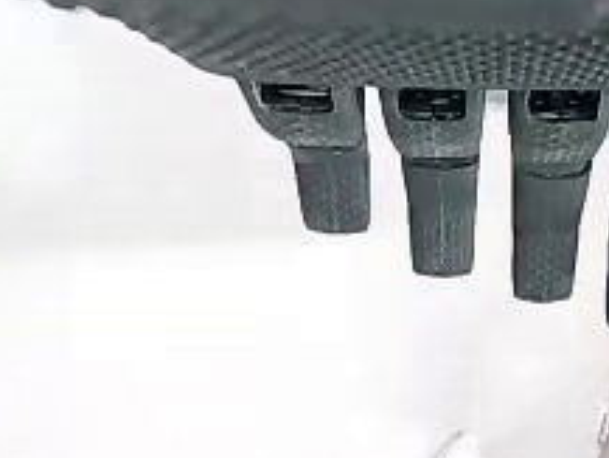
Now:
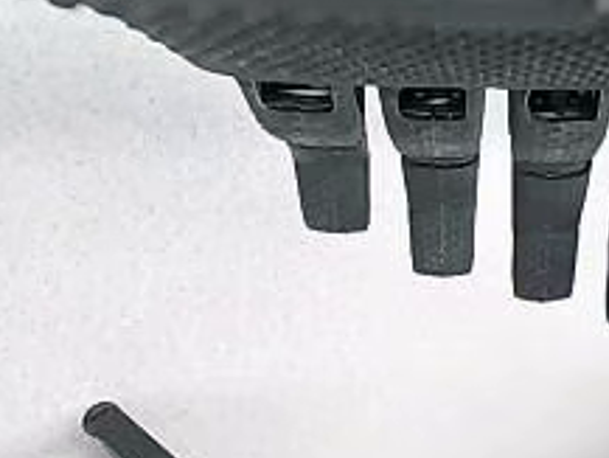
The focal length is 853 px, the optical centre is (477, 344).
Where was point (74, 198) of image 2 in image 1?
out of view
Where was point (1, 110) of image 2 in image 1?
out of view
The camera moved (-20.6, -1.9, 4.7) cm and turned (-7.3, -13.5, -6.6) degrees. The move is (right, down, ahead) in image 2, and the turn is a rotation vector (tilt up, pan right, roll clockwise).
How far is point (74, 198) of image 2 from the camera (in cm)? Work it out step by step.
Same point in image 1: out of view, so can't triangulate
Estimated depth ≈ 61.4 cm
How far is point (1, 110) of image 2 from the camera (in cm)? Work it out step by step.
Same point in image 1: out of view, so can't triangulate
Estimated depth ≈ 55.1 cm
